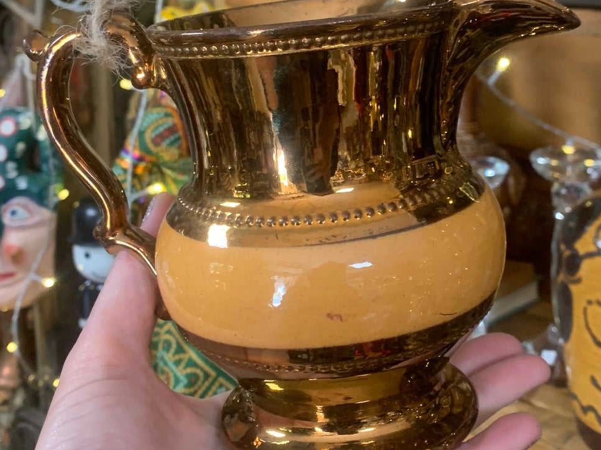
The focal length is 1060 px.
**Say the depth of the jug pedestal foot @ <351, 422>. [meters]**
around 0.308 m

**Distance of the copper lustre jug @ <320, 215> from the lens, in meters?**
around 0.287 m

